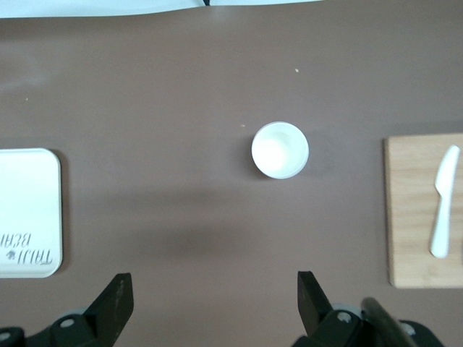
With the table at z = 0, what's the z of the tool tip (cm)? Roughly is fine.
The drop is 30 cm.

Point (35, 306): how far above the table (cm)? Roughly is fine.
It's 0 cm up.

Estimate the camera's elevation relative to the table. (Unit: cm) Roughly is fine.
The camera is at 46 cm.

